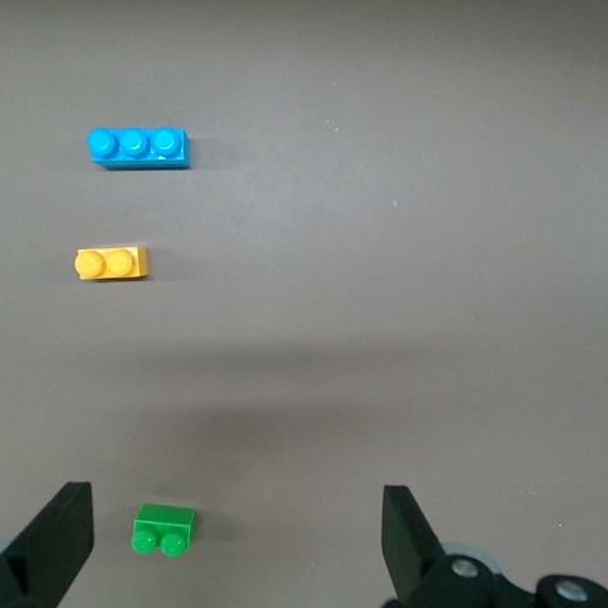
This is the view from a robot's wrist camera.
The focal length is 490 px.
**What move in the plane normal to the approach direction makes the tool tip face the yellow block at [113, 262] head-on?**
Left: 5.9 inches and up: 3.1 inches

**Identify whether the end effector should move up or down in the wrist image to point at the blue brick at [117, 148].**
Up

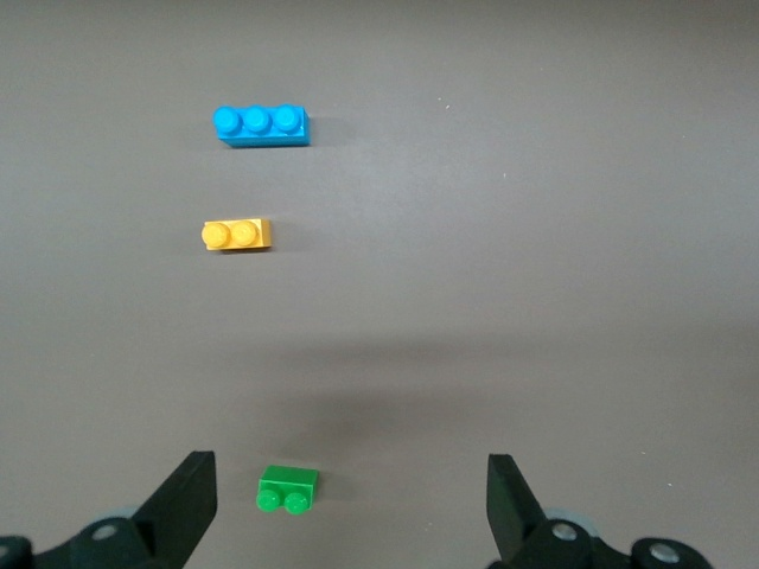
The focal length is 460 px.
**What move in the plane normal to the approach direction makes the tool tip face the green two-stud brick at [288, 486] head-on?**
Left: 3.9 inches and down: 7.7 inches

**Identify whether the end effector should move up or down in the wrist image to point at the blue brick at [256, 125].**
Up

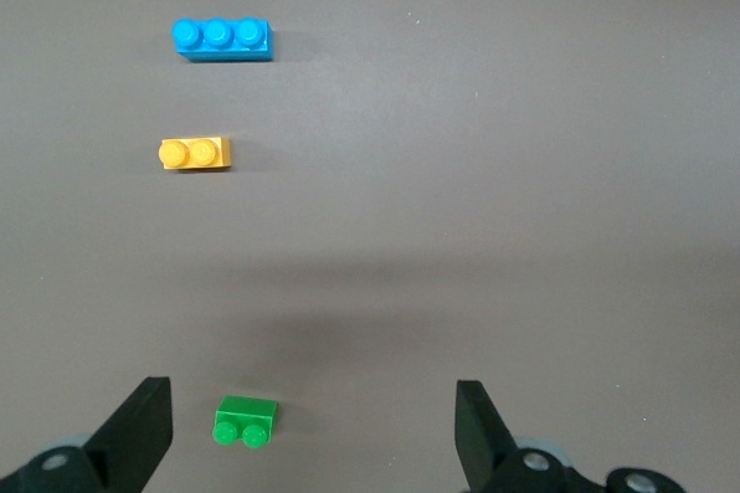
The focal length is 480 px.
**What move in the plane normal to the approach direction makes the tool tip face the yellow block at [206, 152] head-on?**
Left: 5.2 inches and up: 3.5 inches

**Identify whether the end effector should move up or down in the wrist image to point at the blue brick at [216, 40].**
Up

